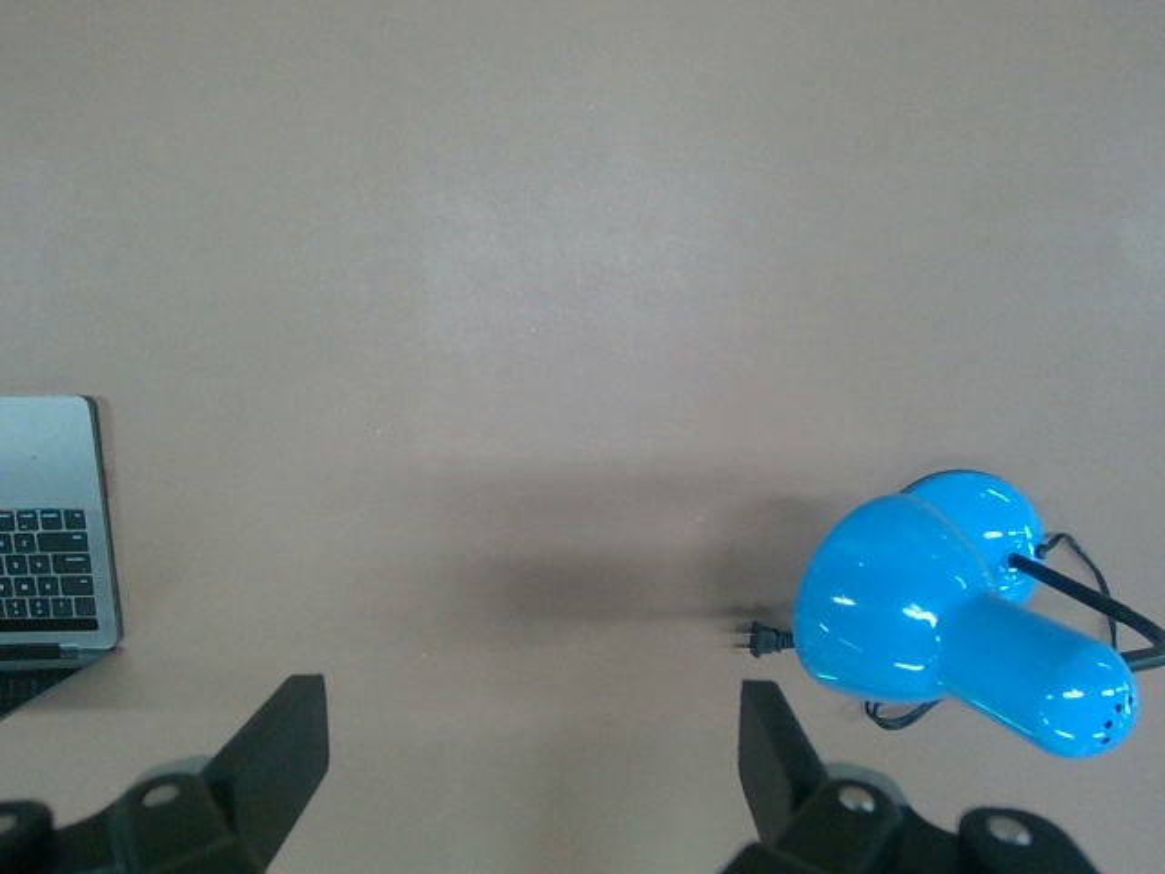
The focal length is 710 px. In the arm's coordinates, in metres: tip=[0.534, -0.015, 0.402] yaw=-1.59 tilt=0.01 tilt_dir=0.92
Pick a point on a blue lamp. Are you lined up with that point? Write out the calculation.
Blue lamp: at (912, 614)
Spot straight below the gripper: (574, 459)
Gap right in the picture ≈ 0.168 m
Gap up in the picture ≈ -0.045 m
Picture right, in the arm's axes = (cos(yaw), sin(yaw)) = (cos(-1.59), sin(-1.59)) = (-0.019, -1.000)
Picture up, in the arm's axes = (-sin(yaw), cos(yaw)) = (1.000, -0.019)
Move = gap right × picture right + gap up × picture up = 0.168 × (-0.019, -1.000) + (-0.045) × (1.000, -0.019) = (-0.048, -0.167) m
New position = tip + move = (0.534, -0.015) + (-0.048, -0.167) = (0.486, -0.182) m
Length of the move = √((-0.048)² + (-0.167)²) = 0.174 m
Lined up (within 0.02 m)? 0.174 ≥ 0.02, so no
